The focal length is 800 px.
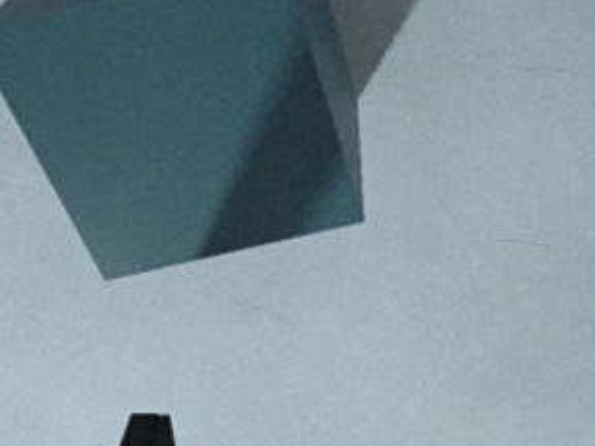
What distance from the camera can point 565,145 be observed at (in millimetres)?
152

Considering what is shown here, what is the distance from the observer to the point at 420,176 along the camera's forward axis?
15.7 cm

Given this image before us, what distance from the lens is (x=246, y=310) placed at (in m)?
0.178

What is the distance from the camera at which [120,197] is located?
0.114 metres

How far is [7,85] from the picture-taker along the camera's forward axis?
0.345ft

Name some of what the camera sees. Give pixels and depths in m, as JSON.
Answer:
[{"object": "cube", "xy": [184, 85], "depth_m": 0.104}]

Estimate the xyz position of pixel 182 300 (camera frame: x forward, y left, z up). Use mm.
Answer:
(177, 25, -17)

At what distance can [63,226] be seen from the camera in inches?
6.58

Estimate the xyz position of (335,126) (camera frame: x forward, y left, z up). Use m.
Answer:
(0.107, -0.005, 0.013)

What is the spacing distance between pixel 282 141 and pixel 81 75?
0.027 metres

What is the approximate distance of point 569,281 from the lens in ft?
0.560

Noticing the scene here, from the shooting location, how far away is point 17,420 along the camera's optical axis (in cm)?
20.0
